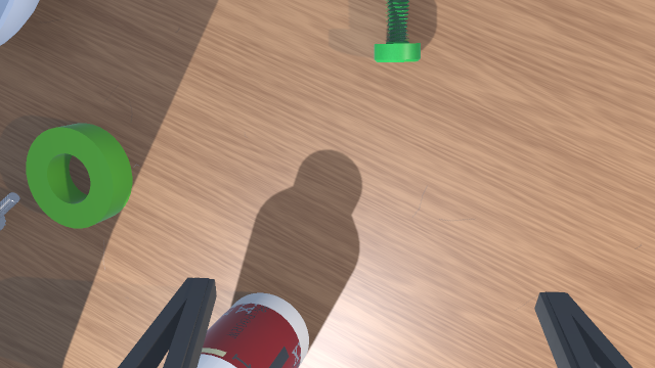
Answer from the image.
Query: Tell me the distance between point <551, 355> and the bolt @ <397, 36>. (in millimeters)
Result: 189 millimeters
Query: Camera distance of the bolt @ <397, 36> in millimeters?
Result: 267 millimeters
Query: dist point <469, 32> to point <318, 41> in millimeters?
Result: 78 millimeters
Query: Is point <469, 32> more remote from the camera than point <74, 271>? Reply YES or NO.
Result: NO
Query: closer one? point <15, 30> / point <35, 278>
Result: Point <15, 30>
